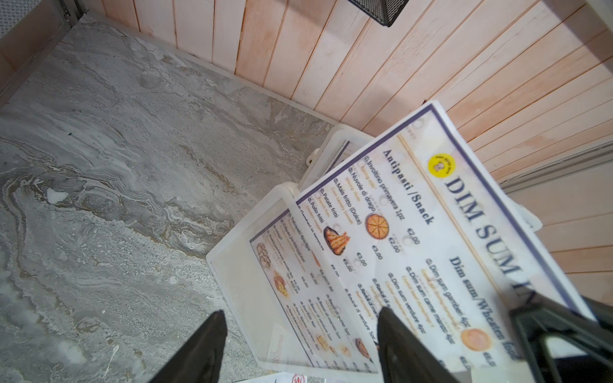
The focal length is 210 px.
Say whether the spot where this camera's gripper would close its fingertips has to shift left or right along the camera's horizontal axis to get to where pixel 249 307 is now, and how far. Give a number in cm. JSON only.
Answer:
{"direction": "left", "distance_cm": 6.4}

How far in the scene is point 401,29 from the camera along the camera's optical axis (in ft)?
1.224

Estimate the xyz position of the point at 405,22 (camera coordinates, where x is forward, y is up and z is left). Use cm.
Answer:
(36.4, 27.5, -17.7)

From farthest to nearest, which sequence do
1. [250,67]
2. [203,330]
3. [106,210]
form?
[250,67], [106,210], [203,330]

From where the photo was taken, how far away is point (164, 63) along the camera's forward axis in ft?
1.310

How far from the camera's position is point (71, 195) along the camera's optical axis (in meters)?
0.283

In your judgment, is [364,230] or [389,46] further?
[389,46]

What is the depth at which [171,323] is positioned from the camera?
28.0 cm

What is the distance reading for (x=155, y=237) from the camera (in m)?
0.304

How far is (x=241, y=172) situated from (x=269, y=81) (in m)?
0.213

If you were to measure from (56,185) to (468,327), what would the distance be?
45.7 cm

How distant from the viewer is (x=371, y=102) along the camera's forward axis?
502 mm

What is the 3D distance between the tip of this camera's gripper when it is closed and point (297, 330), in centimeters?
14.0

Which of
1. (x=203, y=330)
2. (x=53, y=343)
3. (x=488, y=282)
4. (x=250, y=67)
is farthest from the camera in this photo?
(x=250, y=67)

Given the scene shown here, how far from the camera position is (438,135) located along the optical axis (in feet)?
0.413

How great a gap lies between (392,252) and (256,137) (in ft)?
1.131

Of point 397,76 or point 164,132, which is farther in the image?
point 397,76

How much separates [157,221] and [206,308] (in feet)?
0.445

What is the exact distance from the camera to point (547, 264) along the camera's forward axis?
0.110 metres

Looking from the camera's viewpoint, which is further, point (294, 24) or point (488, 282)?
point (294, 24)

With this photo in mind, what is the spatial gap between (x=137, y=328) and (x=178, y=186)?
183 millimetres

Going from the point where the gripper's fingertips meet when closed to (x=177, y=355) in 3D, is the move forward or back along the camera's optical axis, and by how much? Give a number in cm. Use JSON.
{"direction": "back", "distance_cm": 2.6}

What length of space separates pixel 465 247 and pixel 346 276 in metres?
0.079

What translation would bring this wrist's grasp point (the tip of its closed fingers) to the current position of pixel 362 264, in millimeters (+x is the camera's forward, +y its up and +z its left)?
(64, 3, -45)

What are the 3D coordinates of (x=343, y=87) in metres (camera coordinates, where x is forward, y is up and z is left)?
(0.473, 0.224, -0.092)

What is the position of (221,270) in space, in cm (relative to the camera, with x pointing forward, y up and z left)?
(29.2, -9.5, 10.8)

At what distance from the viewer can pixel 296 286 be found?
199 mm
